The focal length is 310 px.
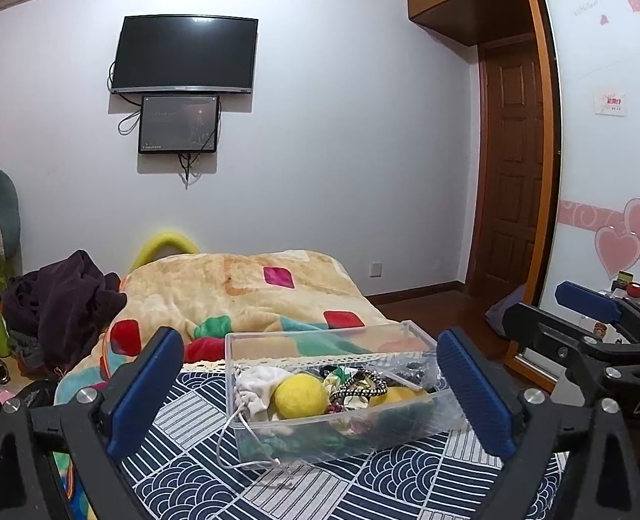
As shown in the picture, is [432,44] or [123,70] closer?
[123,70]

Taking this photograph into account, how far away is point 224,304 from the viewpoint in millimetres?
732

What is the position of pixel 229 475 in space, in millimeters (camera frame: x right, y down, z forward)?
(-82, 204, 233)

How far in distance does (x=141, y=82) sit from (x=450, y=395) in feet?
5.32

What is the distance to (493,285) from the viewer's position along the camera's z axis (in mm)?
2092

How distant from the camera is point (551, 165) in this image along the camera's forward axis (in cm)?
101.6

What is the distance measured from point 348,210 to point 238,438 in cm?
170.1

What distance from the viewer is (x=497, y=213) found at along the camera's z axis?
2.01 m

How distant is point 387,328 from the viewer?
42.3 cm

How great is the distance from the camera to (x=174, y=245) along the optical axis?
146.4 cm

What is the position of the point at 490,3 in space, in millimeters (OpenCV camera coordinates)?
(1053, -1513, 1185)

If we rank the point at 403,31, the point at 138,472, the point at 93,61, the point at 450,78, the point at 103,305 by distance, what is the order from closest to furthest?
1. the point at 138,472
2. the point at 103,305
3. the point at 93,61
4. the point at 403,31
5. the point at 450,78

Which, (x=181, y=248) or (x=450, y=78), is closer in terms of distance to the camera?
(x=181, y=248)

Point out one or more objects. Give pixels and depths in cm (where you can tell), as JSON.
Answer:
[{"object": "yellow felt ball", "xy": [301, 397], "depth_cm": 26.1}, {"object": "navy-and-white patterned cloth", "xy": [362, 513]}, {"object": "white drawstring pouch", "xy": [258, 384], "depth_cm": 27.0}]

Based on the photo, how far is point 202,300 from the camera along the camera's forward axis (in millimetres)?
739

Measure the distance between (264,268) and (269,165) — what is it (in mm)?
856

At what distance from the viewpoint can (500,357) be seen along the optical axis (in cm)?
146.9

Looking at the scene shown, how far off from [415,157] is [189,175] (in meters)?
1.42
